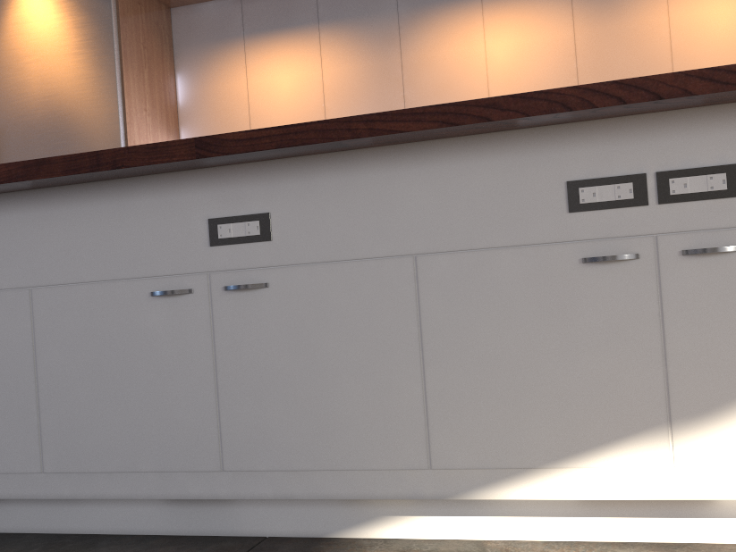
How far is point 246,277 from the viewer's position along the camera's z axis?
1.90 meters

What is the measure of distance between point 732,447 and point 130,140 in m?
3.73

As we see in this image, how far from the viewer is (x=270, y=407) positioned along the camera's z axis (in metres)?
1.89

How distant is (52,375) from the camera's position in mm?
2074

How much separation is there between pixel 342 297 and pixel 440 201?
0.32 meters

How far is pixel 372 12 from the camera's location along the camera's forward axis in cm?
459

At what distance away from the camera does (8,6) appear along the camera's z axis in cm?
462

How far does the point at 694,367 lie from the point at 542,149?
55 centimetres

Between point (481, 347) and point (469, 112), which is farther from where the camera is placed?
point (481, 347)

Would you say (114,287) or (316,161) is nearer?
(316,161)

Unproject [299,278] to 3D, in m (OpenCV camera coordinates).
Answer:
(-0.16, 0.01, 1.86)

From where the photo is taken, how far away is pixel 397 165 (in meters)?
1.79

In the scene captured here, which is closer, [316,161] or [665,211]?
[665,211]

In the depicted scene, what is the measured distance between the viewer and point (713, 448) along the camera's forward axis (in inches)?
62.4

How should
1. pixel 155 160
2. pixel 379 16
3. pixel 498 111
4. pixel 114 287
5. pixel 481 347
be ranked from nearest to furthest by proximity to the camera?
pixel 498 111 < pixel 481 347 < pixel 155 160 < pixel 114 287 < pixel 379 16

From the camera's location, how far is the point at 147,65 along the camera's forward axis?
4699 mm

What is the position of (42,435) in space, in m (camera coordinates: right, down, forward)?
(-0.84, 0.41, 2.08)

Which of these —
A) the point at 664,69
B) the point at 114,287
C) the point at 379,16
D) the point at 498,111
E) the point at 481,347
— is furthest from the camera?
the point at 379,16

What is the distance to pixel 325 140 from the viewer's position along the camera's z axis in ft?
5.63

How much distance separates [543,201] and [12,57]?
12.9ft

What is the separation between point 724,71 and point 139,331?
1445mm

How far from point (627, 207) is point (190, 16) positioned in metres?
3.98

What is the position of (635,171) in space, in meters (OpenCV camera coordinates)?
(0.56, -0.22, 1.63)
